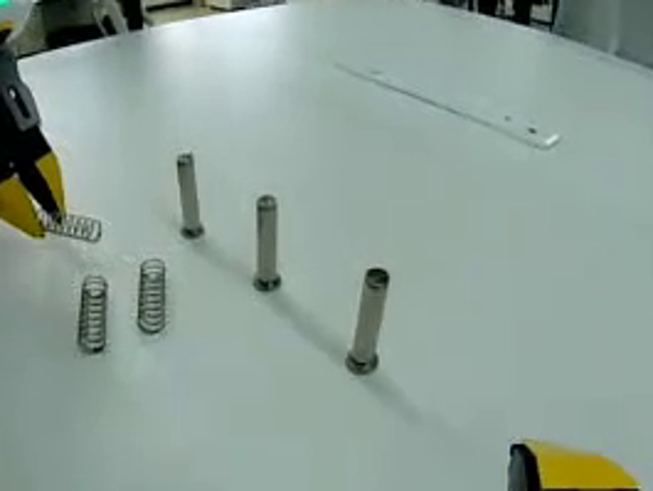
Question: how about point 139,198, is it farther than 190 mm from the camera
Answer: yes

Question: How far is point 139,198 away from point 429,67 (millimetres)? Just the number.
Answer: 487

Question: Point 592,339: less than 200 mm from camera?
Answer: no

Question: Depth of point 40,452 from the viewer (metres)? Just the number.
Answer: 0.203

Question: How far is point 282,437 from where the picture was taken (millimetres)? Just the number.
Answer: 230

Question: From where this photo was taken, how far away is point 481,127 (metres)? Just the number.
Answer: 0.542

